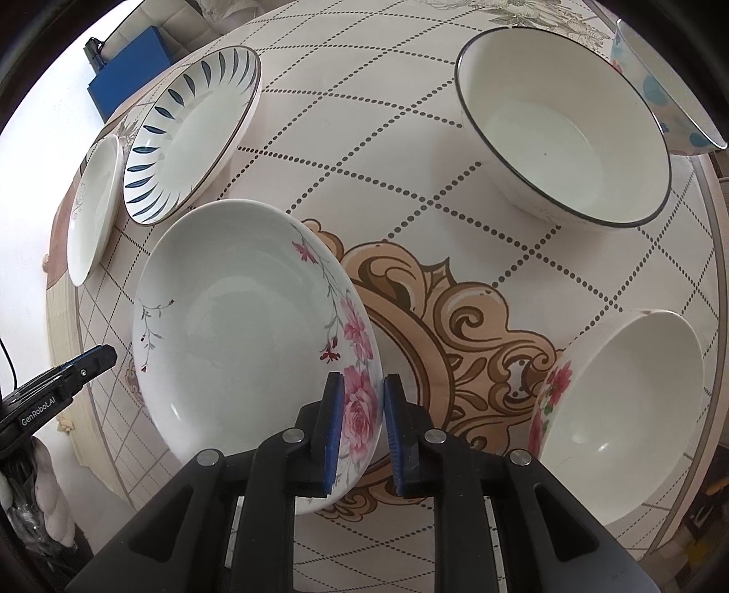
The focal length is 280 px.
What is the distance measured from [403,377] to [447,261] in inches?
2.68

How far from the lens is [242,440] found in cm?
17.8

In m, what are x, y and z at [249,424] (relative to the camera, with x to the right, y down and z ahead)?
(-0.079, 0.081, 0.176)

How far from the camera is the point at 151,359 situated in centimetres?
17.9

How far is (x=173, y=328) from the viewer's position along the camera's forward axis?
18.5 centimetres

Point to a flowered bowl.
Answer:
(629, 424)

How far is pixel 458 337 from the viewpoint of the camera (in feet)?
0.47

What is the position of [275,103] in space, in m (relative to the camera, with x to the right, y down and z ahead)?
(-0.066, -0.158, 0.165)

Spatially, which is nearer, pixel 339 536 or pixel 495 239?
pixel 495 239

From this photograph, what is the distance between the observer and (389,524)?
0.16 meters

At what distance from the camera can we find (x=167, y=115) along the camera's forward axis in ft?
0.61

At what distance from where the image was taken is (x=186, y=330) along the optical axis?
0.19 meters

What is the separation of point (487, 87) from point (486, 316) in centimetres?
14.9

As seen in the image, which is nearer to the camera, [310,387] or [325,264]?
[325,264]

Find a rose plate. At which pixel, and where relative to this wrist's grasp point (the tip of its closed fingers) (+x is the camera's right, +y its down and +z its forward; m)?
(255, 347), offset (-0.069, -0.013, 0.041)

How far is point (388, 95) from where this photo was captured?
14.4 centimetres

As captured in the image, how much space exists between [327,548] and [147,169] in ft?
1.30

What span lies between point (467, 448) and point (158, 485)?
391 mm

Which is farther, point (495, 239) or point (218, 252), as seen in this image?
point (218, 252)

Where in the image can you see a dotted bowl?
(661, 87)
